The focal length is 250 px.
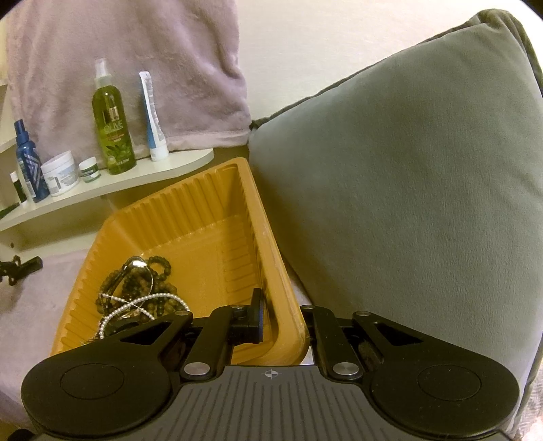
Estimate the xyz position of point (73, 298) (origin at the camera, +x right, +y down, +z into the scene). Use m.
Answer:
(-0.170, 0.055, 0.163)

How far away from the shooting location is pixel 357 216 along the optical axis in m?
0.18

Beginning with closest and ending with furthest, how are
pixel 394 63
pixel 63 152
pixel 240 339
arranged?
pixel 240 339, pixel 394 63, pixel 63 152

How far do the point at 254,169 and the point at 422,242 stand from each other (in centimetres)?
22.4

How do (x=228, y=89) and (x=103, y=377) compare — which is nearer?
(x=103, y=377)

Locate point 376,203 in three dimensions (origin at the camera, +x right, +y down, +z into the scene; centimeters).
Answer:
(7.4, -2.1, 16.3)

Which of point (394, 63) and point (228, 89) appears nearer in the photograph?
point (394, 63)

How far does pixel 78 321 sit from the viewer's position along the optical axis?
15.6 centimetres

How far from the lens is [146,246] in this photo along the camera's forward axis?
1.026ft

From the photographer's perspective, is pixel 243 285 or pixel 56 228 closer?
pixel 243 285

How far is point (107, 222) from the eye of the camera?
0.28 meters

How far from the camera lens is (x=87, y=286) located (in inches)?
7.24

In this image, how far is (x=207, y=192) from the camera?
0.30 metres

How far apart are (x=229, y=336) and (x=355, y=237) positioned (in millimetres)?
130

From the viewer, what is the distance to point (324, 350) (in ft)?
0.22

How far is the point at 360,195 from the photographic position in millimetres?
173

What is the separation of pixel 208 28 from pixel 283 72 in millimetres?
152

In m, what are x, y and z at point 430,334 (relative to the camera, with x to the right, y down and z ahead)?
(0.111, 0.070, 0.140)

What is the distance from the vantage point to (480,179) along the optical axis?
0.11 meters

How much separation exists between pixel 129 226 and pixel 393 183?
0.31 m

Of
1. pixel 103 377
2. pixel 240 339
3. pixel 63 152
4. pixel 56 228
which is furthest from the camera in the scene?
pixel 56 228

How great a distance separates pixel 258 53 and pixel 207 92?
0.12 metres

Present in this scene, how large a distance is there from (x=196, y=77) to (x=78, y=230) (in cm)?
35.4
